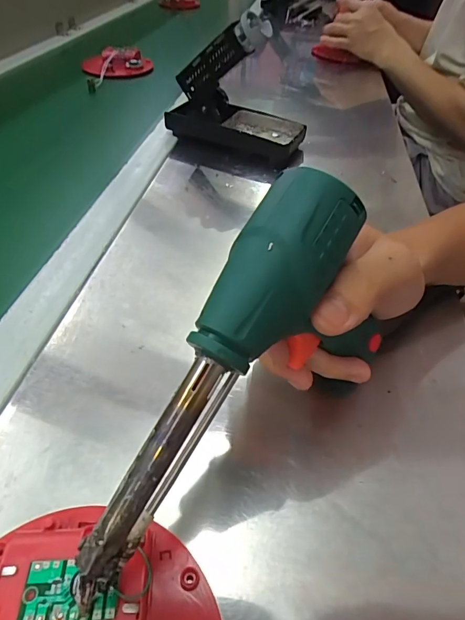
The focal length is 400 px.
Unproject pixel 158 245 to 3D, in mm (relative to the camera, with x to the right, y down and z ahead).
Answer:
(-65, -57, 357)

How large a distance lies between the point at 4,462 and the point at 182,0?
162.7cm

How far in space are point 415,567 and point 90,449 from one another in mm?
352

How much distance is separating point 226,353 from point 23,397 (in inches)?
6.33

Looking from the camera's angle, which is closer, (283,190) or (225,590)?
(283,190)

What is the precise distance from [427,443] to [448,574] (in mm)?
118

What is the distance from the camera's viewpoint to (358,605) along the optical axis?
0.379 metres

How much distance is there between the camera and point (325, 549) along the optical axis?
40.6cm

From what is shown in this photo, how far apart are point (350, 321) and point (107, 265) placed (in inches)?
8.82

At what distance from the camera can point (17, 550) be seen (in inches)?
6.55

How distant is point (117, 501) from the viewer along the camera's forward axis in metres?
0.141

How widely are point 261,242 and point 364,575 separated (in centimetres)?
38.9

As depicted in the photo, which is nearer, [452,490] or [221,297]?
[221,297]

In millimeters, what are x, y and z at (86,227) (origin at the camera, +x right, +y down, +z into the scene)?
(-133, -75, 368)

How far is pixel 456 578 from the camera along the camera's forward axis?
0.379 meters

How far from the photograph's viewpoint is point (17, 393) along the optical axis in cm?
24.4

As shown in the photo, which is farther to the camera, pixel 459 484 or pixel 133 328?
pixel 459 484

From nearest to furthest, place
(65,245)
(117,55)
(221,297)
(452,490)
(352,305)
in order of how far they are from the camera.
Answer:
(221,297), (352,305), (65,245), (452,490), (117,55)

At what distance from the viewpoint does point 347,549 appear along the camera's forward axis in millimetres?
405

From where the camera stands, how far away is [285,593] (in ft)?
1.258

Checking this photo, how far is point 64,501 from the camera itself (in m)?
0.200

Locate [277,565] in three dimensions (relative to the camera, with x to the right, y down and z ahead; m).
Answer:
(0.045, 0.251, 0.396)

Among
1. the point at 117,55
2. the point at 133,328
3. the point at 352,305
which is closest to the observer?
the point at 352,305
